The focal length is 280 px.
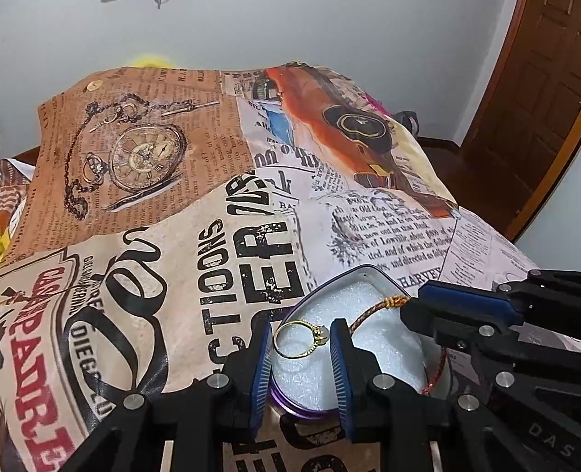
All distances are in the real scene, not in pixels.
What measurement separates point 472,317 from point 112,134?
49.5cm

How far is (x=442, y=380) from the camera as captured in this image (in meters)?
0.138

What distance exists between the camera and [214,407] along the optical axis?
65 millimetres

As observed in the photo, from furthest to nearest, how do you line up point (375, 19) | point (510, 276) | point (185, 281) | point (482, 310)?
point (375, 19) → point (510, 276) → point (185, 281) → point (482, 310)

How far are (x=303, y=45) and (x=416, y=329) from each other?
55.06 inches

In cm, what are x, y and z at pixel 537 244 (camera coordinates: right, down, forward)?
(104.5, 1.3, 85.4)

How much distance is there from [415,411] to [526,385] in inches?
1.62

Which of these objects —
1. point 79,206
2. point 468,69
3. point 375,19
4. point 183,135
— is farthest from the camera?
point 468,69

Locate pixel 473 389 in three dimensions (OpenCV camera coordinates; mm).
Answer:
(121, 100, 137)

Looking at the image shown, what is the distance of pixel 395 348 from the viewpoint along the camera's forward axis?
0.144m

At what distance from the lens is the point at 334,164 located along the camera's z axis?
0.471 m

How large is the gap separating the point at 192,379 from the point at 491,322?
15.2 centimetres

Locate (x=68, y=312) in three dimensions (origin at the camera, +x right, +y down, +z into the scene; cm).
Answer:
(-16.0, 5.1, 15.0)

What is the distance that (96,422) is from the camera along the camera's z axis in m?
0.114

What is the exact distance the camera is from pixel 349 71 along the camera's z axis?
4.274 feet

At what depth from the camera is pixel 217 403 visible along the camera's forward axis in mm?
67

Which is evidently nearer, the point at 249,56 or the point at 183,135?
the point at 183,135

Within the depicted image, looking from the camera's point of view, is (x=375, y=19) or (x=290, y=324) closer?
(x=290, y=324)

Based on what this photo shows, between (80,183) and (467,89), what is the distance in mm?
2212

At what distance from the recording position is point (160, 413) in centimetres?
6.3

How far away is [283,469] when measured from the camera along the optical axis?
103 millimetres

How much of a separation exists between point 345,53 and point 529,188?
4.550 feet

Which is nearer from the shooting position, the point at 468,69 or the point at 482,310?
the point at 482,310
